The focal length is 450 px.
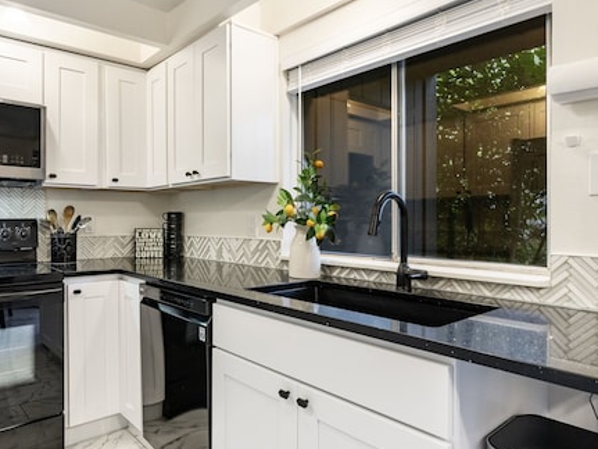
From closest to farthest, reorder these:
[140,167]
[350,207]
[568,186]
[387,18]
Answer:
[568,186], [387,18], [350,207], [140,167]

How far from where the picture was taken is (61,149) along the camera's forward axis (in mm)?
2532

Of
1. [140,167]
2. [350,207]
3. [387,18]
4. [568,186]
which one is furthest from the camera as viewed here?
[140,167]

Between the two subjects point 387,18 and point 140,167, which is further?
point 140,167

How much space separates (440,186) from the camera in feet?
6.43

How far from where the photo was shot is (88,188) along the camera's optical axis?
106 inches

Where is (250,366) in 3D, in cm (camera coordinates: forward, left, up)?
(156, 17, -49)

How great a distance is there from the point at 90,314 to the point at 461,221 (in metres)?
1.89

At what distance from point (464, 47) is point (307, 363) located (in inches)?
54.9

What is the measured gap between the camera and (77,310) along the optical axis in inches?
88.9

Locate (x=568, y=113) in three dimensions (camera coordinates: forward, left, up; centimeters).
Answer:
(151, -84, 35)

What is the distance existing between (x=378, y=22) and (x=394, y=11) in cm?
9

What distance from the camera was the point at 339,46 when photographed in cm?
215

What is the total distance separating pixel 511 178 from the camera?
175cm

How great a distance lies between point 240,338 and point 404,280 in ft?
2.20

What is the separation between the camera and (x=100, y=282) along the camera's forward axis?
235 centimetres

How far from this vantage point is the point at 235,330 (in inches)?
63.9

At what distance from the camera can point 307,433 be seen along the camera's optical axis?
1.36 m

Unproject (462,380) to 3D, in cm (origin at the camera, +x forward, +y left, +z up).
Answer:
(106, -36, -35)

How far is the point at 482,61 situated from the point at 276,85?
1085 mm

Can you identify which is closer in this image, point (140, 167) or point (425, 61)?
point (425, 61)

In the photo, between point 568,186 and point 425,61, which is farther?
point 425,61

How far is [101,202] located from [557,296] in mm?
2637
